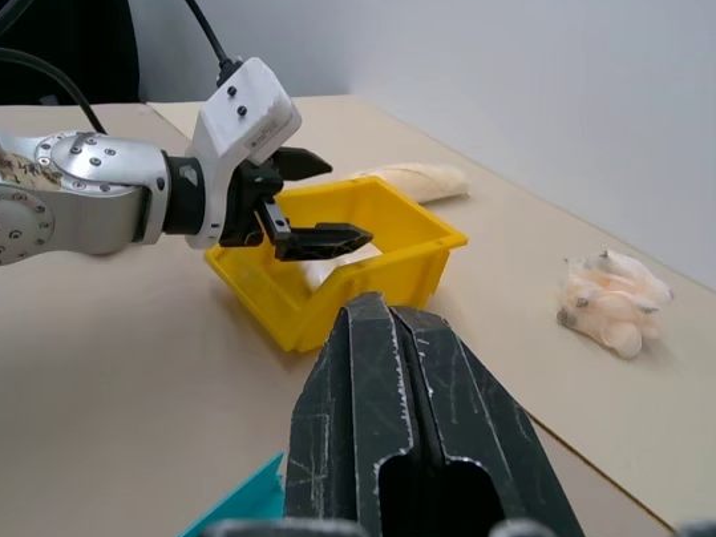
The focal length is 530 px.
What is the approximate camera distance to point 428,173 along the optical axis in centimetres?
64.3

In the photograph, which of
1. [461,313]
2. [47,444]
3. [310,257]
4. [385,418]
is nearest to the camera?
[385,418]

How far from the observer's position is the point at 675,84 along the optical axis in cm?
58.6

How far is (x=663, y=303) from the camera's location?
0.463 m

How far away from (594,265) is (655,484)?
0.199m

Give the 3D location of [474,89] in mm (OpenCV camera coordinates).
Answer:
(167, -255, 759)

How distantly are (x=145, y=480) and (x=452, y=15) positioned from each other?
719mm

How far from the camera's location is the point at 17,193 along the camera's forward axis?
0.251 metres

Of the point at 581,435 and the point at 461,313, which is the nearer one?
the point at 581,435

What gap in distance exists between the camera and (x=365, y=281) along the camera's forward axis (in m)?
0.366

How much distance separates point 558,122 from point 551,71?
6.5 centimetres

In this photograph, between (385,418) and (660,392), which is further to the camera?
(660,392)

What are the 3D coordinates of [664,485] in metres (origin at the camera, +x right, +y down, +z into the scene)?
(0.206, 0.146, 0.350)

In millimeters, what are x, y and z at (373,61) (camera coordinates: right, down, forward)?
(26, -340, 875)

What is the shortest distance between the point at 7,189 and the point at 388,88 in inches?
27.72

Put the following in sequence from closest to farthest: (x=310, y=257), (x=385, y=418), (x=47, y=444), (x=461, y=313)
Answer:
(x=385, y=418) → (x=47, y=444) → (x=310, y=257) → (x=461, y=313)

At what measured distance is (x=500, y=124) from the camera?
0.743 metres

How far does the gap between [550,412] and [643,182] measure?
14.84 inches

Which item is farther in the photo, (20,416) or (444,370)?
(20,416)

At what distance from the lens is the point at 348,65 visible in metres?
0.914

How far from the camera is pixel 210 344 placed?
1.198 ft

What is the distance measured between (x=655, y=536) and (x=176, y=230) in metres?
0.346

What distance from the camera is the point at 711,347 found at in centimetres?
50.7
